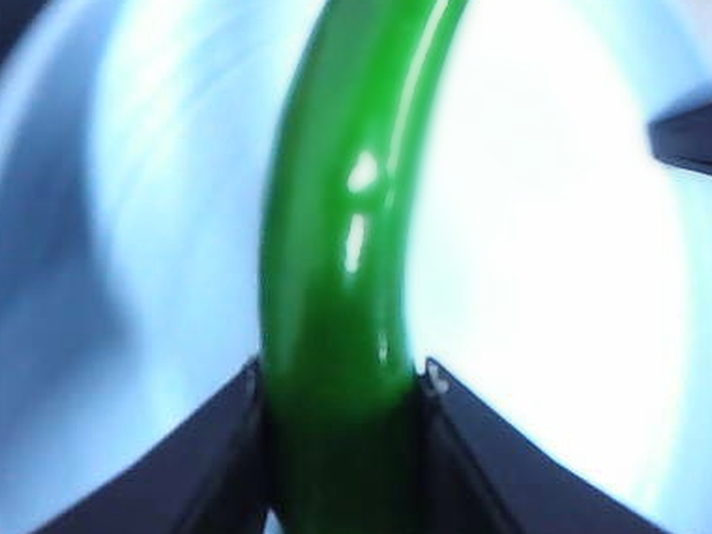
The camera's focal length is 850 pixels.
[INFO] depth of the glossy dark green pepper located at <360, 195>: 12 centimetres
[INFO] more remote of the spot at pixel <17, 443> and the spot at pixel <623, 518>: The spot at pixel <17, 443>
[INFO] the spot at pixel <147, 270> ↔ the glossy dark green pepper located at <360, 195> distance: 10 centimetres
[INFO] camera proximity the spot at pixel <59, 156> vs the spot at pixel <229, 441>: The spot at pixel <229, 441>
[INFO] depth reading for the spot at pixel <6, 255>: 19 centimetres
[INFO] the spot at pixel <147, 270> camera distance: 20 centimetres
